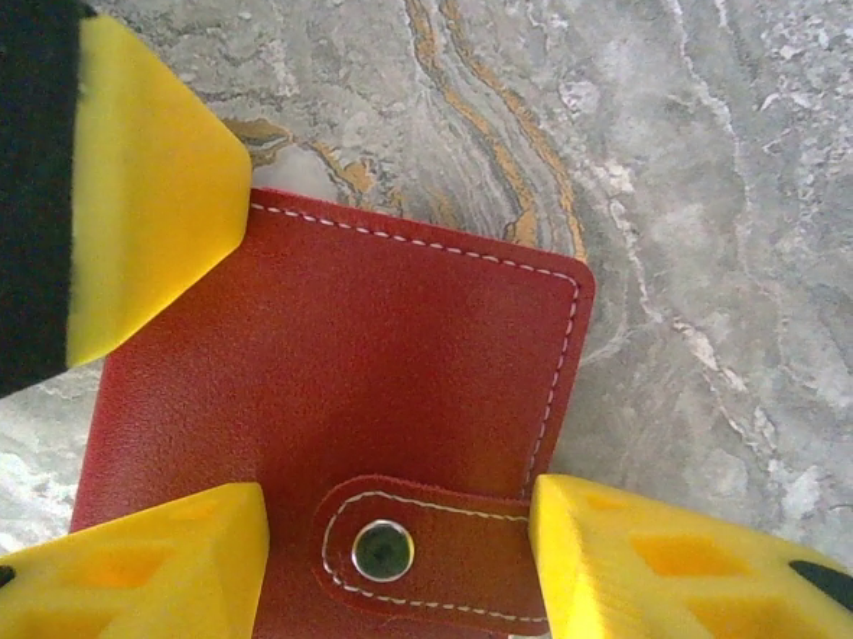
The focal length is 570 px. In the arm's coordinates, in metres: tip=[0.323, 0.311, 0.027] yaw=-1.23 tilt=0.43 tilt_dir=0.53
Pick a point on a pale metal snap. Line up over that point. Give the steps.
Pale metal snap: pixel (383, 545)
Going straight down, the gripper lands at: (399, 506)
Error right in the picture ≈ -0.003 m
Error up in the picture ≈ -0.005 m
Picture right, in the arm's axes = (cos(yaw), sin(yaw)) = (cos(-1.23), sin(-1.23)) = (0.334, -0.942)
Picture up, in the arm's axes = (-sin(yaw), cos(yaw)) = (0.942, 0.334)
Move = error right × picture right + error up × picture up = -0.003 × (0.334, -0.942) + (-0.005) × (0.942, 0.334) = (-0.006, 0.001) m
New position = tip + move = (0.323, 0.311) + (-0.006, 0.001) = (0.317, 0.312) m
Length of the move = √((-0.006)² + 0.001²) = 0.006 m
Lined up already (within 0.02 m)? 0.006 < 0.02, so yes
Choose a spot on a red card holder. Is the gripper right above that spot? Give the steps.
Red card holder: pixel (373, 365)
Going straight down, the gripper lands at: (399, 506)
Error right in the picture ≈ -0.003 m
Error up in the picture ≈ 0.023 m
Picture right, in the arm's axes = (cos(yaw), sin(yaw)) = (cos(-1.23), sin(-1.23)) = (0.334, -0.942)
Picture up, in the arm's axes = (-sin(yaw), cos(yaw)) = (0.942, 0.334)
Move = error right × picture right + error up × picture up = -0.003 × (0.334, -0.942) + 0.023 × (0.942, 0.334) = (0.021, 0.011) m
New position = tip + move = (0.323, 0.311) + (0.021, 0.011) = (0.344, 0.322) m
Length of the move = √(0.021² + 0.011²) = 0.024 m
Lined up (within 0.02 m)? 0.024 ≥ 0.02, so no
